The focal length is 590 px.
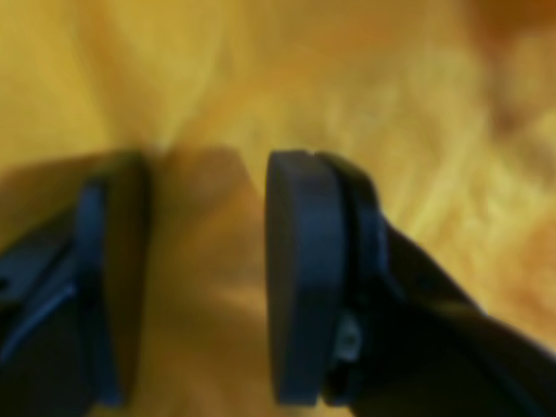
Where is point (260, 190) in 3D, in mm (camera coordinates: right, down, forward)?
(-4, -4, 122)

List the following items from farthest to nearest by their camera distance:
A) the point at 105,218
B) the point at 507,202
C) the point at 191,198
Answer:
the point at 507,202 > the point at 191,198 > the point at 105,218

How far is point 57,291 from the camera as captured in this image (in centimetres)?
8.0

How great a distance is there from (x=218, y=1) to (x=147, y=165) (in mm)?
42

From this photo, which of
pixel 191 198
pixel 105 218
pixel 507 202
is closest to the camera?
pixel 105 218

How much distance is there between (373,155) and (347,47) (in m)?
0.03

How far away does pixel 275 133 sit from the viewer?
0.13 m

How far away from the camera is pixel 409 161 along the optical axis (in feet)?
0.49

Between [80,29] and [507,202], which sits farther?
[507,202]

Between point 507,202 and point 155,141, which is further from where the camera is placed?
point 507,202

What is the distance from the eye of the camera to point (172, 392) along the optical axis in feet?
0.37

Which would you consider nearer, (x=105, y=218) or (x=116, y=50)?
(x=105, y=218)

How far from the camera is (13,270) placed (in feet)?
0.27

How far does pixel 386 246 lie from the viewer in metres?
0.09

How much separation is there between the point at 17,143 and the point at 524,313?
0.13 metres

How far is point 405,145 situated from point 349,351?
7.3cm

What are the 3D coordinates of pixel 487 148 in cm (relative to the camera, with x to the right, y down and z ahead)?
(5.5, -1.6, 16.2)

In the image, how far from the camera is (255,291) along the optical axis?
116mm

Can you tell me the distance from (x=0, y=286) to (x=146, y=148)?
46mm

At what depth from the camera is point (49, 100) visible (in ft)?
0.36

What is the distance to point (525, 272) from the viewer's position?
166mm

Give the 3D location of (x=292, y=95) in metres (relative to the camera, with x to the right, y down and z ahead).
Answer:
(0.003, -0.026, 0.137)

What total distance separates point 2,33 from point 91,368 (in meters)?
0.07
